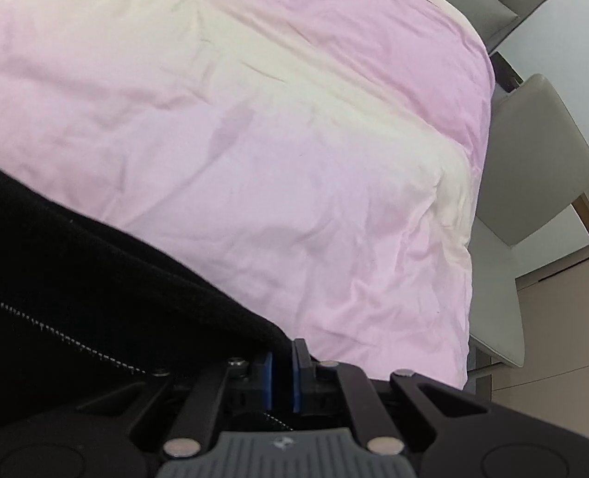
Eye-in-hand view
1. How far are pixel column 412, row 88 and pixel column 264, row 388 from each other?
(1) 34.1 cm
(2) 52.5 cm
2
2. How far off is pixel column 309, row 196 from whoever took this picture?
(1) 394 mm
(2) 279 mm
2
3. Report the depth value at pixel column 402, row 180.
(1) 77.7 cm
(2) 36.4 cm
2
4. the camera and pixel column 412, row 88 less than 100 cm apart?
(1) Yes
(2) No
1
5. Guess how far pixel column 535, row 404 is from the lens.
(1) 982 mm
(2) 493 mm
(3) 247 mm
1
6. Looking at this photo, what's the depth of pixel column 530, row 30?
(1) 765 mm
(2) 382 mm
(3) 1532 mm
1
